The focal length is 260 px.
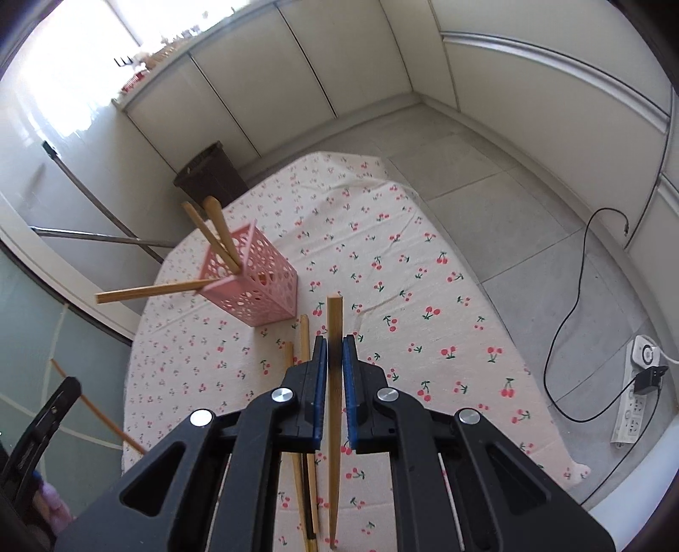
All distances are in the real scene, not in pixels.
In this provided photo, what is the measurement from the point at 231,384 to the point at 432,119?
118.4cm

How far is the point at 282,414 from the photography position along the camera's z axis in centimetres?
7.2

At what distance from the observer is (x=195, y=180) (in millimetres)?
844

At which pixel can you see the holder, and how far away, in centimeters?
(255, 285), 24.7 centimeters

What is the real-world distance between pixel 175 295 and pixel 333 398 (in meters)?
0.441

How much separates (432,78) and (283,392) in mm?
1139

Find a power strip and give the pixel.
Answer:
[637, 404]

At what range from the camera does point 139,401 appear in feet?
1.121

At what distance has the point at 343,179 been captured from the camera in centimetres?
40.8

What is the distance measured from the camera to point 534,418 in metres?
0.148

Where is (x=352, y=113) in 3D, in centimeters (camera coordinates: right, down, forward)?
(8.0, -78.1, 104.4)

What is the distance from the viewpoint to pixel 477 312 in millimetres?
224

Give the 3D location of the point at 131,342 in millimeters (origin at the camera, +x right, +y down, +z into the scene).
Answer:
(-485, 146, 473)

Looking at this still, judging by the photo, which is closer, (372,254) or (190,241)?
(372,254)

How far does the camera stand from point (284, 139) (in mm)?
1085

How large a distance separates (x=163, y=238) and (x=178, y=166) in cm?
43.7

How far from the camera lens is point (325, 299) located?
0.998ft

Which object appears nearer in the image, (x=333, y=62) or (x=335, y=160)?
(x=335, y=160)

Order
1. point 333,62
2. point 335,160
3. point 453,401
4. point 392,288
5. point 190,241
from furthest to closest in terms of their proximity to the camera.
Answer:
point 333,62 → point 190,241 → point 335,160 → point 392,288 → point 453,401
